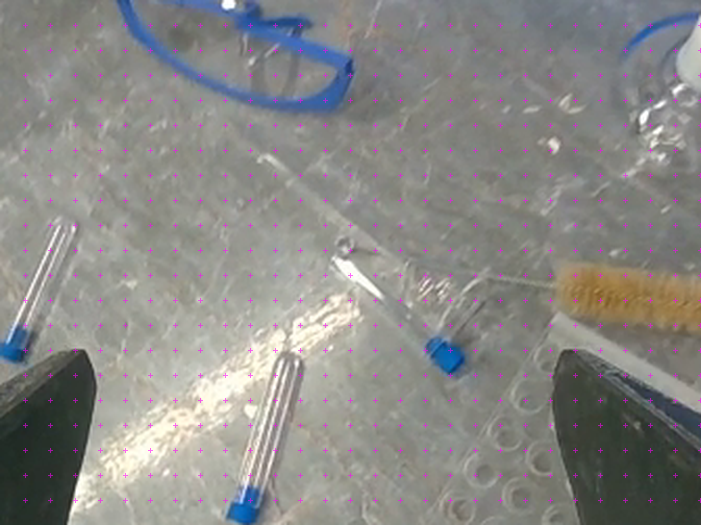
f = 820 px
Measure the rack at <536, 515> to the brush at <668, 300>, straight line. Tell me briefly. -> roughly 112 mm
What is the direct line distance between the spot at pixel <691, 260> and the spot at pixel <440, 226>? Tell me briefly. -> It comes to 120 mm.
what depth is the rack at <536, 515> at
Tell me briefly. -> The depth is 363 mm.
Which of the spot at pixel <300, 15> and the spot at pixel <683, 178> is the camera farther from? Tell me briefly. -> The spot at pixel <300, 15> is more distant.
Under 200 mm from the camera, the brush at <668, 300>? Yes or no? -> no
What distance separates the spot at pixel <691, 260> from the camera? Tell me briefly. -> Estimated at 390 mm.
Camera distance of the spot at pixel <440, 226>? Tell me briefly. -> The depth is 417 mm.
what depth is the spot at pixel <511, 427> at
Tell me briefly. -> Roughly 377 mm.
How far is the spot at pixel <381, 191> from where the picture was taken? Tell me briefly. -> Roughly 430 mm.
